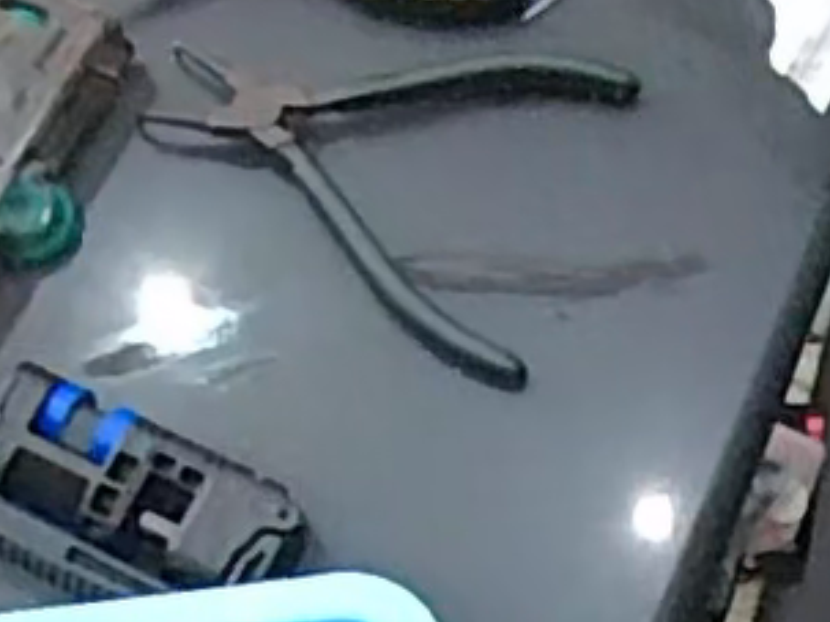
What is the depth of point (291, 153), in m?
0.511
